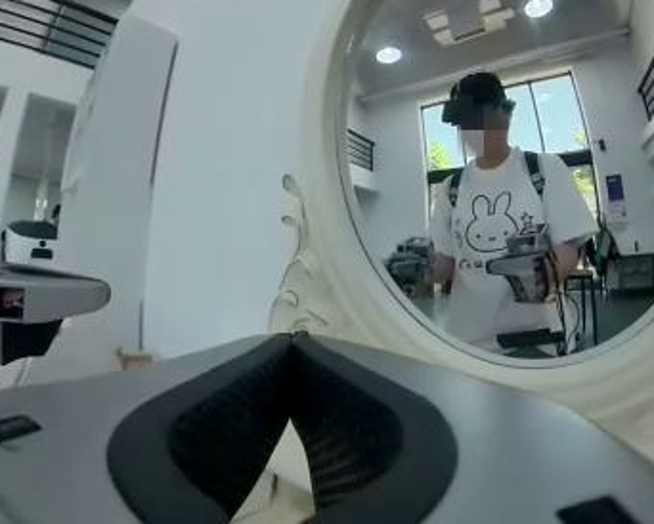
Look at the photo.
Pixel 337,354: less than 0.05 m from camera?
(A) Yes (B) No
B
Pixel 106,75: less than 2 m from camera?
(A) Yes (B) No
A
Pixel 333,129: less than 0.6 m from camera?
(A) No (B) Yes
B
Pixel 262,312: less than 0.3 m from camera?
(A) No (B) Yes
A
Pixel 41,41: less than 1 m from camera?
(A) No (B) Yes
A
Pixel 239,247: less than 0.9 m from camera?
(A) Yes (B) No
A
